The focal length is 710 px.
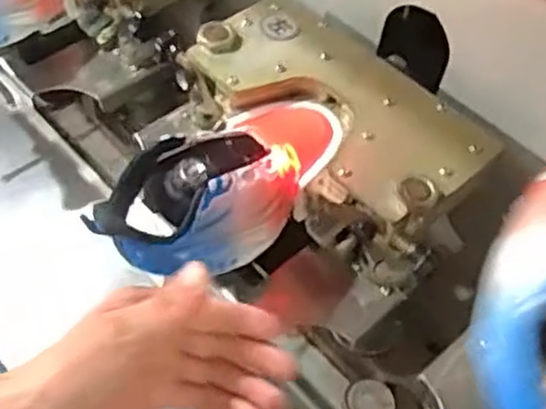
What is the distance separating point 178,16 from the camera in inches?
33.92

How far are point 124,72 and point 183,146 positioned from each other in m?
0.247

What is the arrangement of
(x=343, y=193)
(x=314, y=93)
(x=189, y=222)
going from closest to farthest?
(x=189, y=222) → (x=343, y=193) → (x=314, y=93)

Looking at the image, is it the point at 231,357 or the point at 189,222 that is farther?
the point at 189,222

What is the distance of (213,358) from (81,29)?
54.6 cm

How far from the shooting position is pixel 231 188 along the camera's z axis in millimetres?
568

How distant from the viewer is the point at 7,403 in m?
0.361

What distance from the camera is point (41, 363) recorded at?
0.370 m

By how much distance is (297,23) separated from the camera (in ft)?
2.340

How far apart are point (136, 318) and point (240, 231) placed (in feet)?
0.734

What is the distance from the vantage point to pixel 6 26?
2.436 ft

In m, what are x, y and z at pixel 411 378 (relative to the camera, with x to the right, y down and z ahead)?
(0.141, 0.178, 0.749)

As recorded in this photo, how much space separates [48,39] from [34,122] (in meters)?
0.132

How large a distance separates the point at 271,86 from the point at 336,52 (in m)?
0.075

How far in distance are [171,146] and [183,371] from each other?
0.222 m

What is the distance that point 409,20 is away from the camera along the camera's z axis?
69.7cm

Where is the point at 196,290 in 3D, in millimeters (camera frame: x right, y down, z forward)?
(-39, 44, 365)

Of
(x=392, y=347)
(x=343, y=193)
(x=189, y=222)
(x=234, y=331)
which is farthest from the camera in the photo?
(x=392, y=347)

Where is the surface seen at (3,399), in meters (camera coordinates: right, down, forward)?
(-0.140, 0.102, 0.363)

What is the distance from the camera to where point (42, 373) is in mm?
366

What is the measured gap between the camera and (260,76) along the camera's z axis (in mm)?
662

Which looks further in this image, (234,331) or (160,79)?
(160,79)

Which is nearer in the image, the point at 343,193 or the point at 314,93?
the point at 343,193
